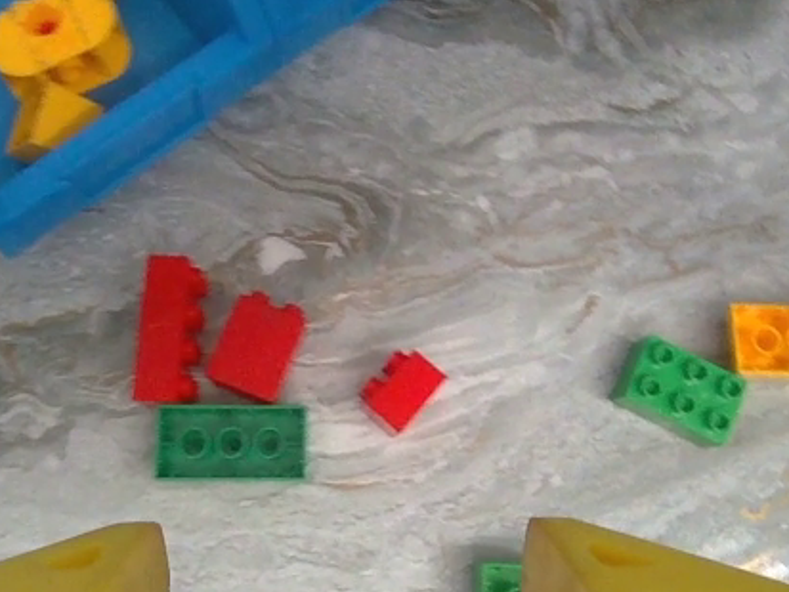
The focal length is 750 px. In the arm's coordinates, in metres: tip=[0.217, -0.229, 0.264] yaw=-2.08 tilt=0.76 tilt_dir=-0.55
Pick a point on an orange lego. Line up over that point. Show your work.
Orange lego: pixel (778, 340)
Where the gripper would land: (323, 534)
Offset right in the picture ≈ 0.203 m
Offset up in the picture ≈ 0.082 m
Picture right, in the arm's axes = (cos(yaw), sin(yaw)) = (cos(-2.08), sin(-2.08)) = (-0.487, -0.873)
Picture up, in the arm's axes = (-sin(yaw), cos(yaw)) = (0.873, -0.487)
Move = offset right · picture right + offset up · picture up = 0.203 · (-0.487, -0.873) + 0.082 · (0.873, -0.487) = (-0.027, -0.217) m
New position = tip + move = (0.217, -0.229) + (-0.027, -0.217) = (0.190, -0.446) m
Length of the move = √((-0.027)² + (-0.217)²) = 0.219 m
Lined up already (within 0.02 m)? 0.219 ≥ 0.02, so no
